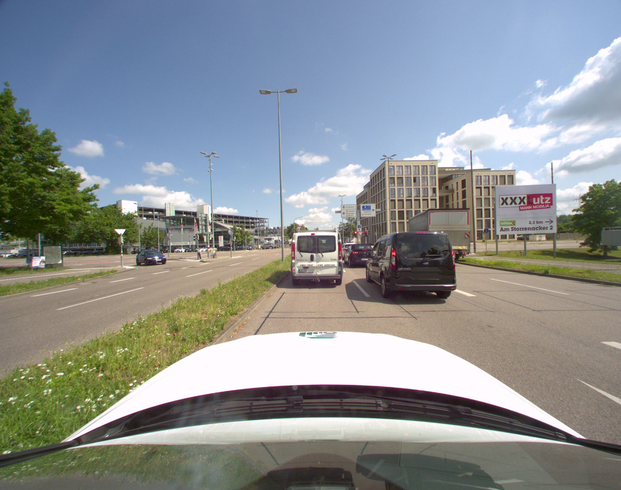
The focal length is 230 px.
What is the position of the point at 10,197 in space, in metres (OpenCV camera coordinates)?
(-24.08, -3.57, 18.40)

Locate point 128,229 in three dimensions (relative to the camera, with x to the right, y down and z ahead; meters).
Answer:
(-45.84, -3.48, 57.05)

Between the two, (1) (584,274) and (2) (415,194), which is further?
(2) (415,194)

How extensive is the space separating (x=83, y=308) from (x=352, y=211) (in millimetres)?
28529

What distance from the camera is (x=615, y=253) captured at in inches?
1067

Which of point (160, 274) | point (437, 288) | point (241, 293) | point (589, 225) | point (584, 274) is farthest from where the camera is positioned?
point (589, 225)

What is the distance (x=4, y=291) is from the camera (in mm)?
8779

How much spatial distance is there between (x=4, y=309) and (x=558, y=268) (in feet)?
65.8

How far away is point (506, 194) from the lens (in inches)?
795

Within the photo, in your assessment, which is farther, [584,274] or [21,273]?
[21,273]

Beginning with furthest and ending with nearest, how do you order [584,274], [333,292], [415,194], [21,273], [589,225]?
[415,194], [589,225], [21,273], [584,274], [333,292]

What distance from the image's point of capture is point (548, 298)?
20.0 feet

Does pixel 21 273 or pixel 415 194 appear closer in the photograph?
pixel 21 273

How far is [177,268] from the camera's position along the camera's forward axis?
17678mm

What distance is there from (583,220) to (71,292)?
42.7m

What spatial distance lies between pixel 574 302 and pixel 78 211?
33.5 m

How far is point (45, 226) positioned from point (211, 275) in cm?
2244

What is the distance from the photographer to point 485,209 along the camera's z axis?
2940 inches

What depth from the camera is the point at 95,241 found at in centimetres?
5543

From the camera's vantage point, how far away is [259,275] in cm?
986

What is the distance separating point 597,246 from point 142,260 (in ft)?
167

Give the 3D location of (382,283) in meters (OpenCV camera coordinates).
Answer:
(1.97, 1.15, 6.78)

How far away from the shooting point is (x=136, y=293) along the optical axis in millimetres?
8077
